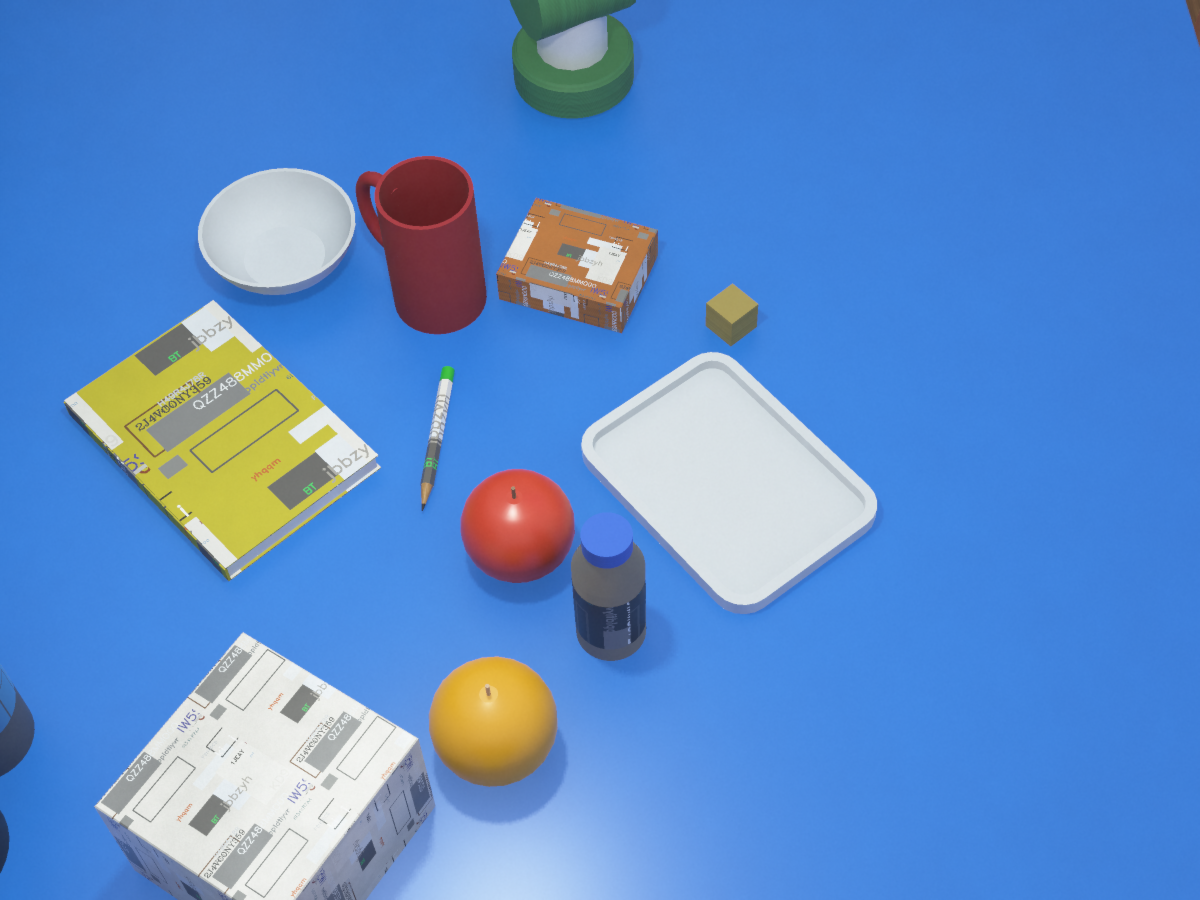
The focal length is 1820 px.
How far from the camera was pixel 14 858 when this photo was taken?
106.2 centimetres

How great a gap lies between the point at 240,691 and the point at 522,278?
1.251 feet

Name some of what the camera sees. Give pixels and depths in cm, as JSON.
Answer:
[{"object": "pencil", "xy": [436, 433], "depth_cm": 121.4}, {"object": "tray", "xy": [729, 481], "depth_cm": 119.2}]

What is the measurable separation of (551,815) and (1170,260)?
598 millimetres

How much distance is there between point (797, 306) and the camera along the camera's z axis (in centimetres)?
127.7

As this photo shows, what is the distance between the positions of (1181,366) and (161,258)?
2.365ft

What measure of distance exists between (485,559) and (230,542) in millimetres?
171

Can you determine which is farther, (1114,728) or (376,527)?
(376,527)

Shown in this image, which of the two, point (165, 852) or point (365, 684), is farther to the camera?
point (365, 684)

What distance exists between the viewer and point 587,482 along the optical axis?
119.9 centimetres

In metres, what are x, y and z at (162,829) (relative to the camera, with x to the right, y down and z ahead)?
(-0.233, 0.202, 0.970)

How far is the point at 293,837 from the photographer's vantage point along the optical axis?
38.02 inches

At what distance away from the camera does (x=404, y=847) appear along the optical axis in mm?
1057

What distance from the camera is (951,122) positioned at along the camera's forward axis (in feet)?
4.505

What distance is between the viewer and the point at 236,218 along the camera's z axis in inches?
51.79

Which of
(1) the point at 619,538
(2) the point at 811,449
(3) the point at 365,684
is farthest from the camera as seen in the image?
(2) the point at 811,449

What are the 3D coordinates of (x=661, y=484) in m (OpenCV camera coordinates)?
(0.040, 0.023, 1.193)

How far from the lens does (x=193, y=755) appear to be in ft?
3.262
